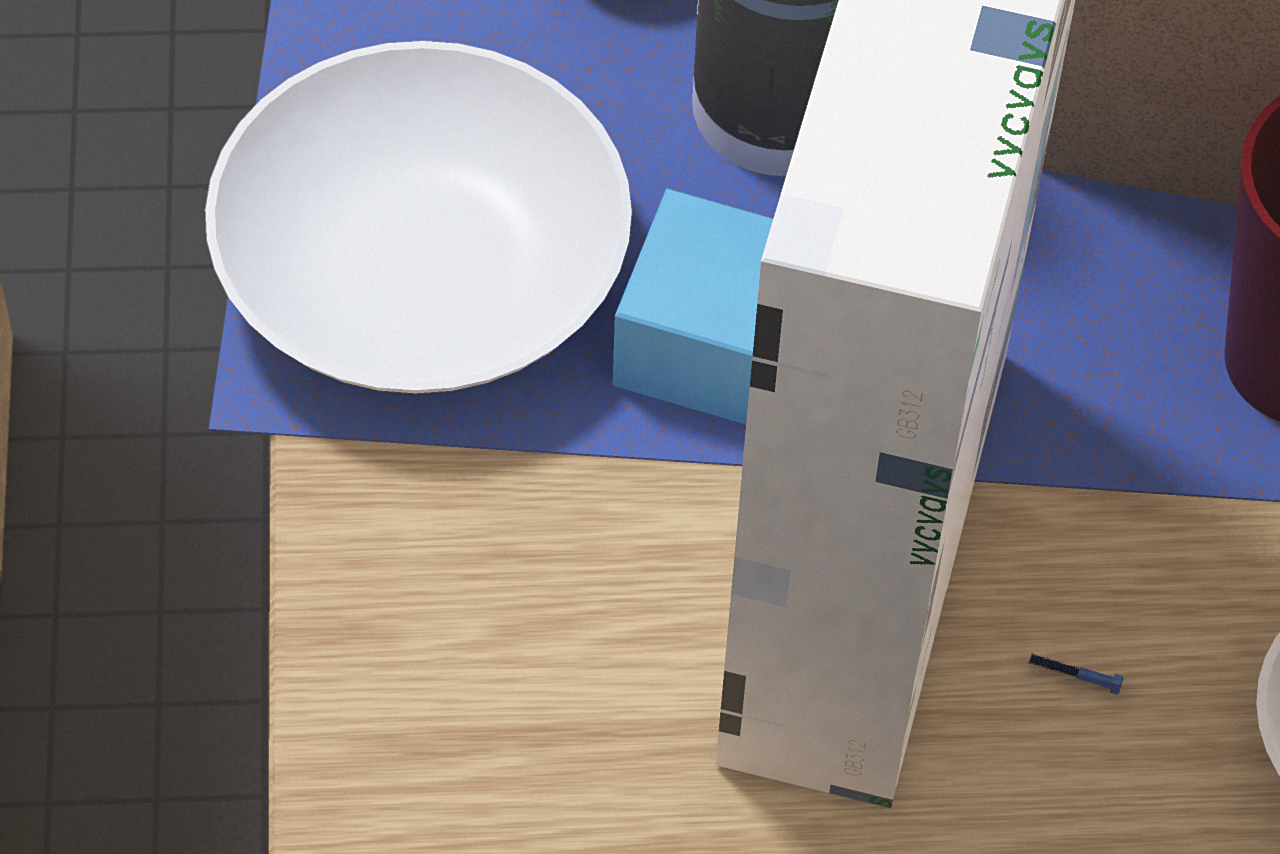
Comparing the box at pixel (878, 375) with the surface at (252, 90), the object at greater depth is the surface at (252, 90).
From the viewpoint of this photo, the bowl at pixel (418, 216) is 4.2 feet away.
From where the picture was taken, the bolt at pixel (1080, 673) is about 3.9 feet away.
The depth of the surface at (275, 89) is 4.2 feet.
